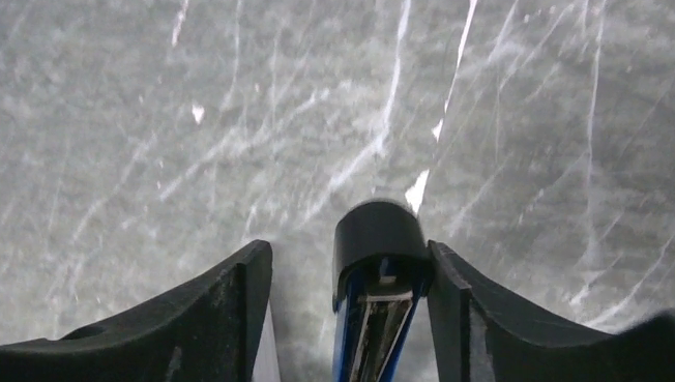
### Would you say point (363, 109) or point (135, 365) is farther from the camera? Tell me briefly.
Looks like point (363, 109).

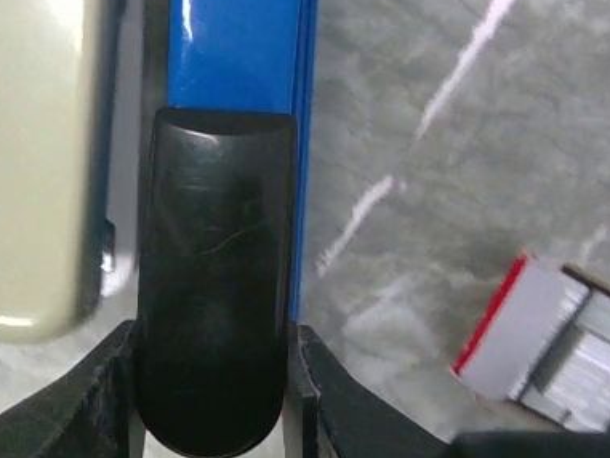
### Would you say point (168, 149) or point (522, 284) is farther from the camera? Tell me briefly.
Looks like point (522, 284).

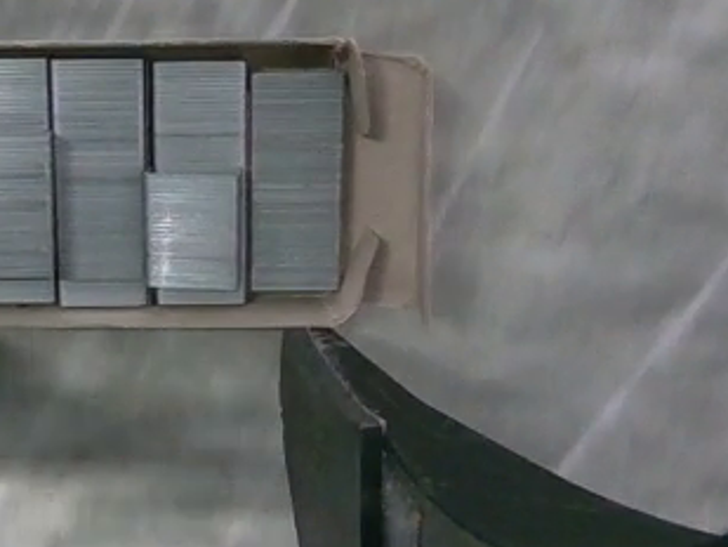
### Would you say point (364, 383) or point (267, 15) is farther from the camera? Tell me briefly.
Looks like point (267, 15).

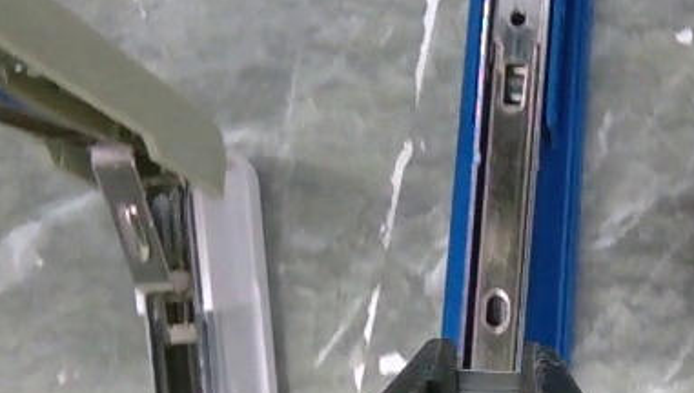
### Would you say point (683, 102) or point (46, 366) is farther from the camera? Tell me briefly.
Looks like point (46, 366).

